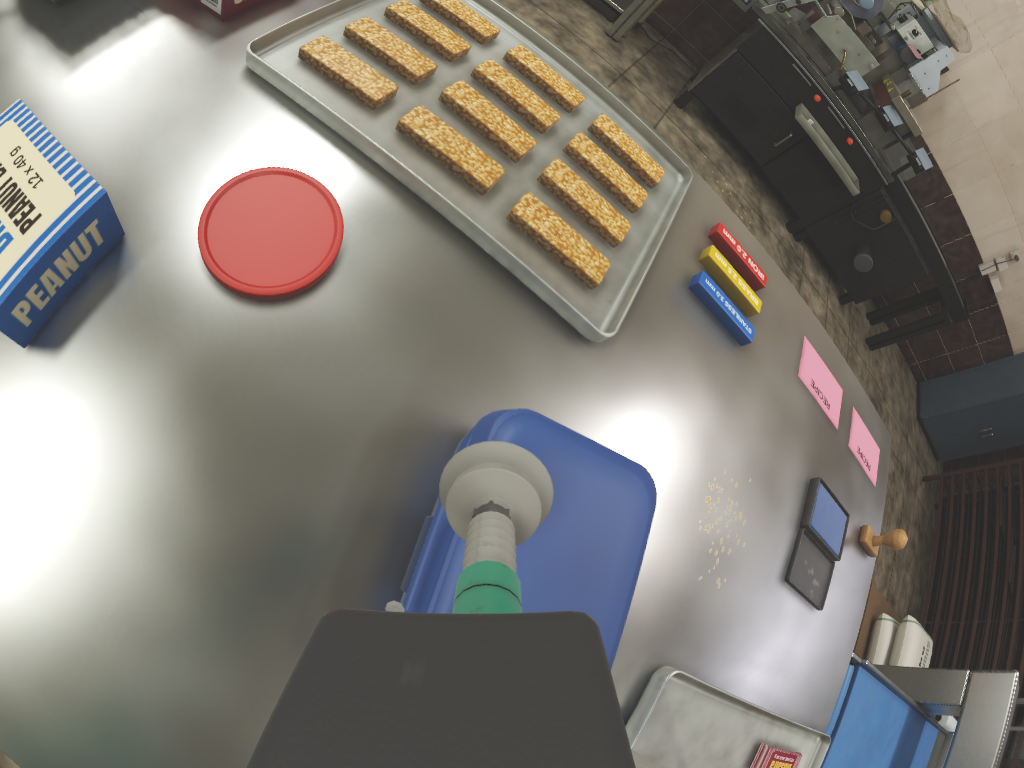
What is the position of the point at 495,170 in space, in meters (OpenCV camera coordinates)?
(-0.014, -0.183, 0.386)

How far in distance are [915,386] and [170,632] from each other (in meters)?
4.77

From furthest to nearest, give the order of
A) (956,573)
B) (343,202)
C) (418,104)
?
(956,573)
(418,104)
(343,202)

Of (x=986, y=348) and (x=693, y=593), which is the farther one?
(x=986, y=348)

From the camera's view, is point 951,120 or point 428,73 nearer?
point 428,73

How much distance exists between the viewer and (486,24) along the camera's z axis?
43.7cm

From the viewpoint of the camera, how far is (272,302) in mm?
296

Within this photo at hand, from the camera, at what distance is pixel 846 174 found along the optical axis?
1832 mm

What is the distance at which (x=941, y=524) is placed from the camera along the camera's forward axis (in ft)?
9.90

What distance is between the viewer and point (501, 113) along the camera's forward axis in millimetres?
407

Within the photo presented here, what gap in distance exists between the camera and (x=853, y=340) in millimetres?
2581

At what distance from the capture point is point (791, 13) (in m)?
1.71

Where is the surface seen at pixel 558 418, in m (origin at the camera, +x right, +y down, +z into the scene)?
(0.037, 0.027, 0.377)

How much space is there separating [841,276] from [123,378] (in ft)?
10.59

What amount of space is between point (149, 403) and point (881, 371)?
382.8 centimetres

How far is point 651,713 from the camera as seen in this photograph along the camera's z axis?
348 mm

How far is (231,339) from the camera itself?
278mm

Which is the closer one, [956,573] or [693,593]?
[693,593]

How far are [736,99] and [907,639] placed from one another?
3096 millimetres

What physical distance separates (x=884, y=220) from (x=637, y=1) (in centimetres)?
176.6

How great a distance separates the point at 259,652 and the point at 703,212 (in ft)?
2.08

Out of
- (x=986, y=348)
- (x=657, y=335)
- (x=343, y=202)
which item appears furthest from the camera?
(x=986, y=348)

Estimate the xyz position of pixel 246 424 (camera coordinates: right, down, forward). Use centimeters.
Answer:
(-16.8, 2.6, 27.2)
